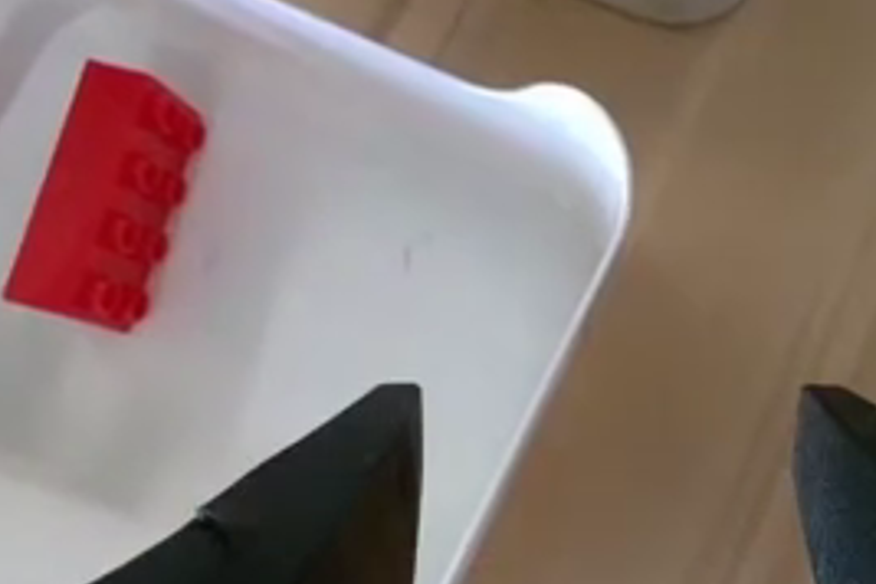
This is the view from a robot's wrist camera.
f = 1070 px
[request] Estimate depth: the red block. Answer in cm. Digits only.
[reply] 26.2
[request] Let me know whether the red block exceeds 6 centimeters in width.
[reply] no
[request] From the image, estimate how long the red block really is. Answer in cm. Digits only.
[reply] 6.3
